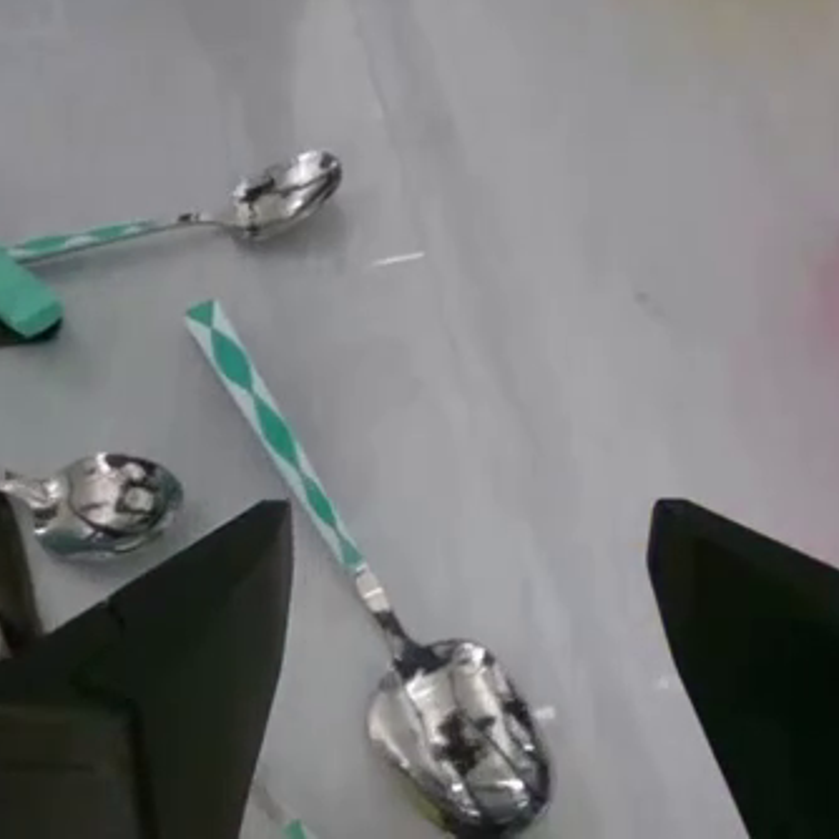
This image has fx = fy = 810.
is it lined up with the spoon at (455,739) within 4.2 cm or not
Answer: Nope
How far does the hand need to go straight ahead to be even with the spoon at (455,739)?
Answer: 6.7 cm
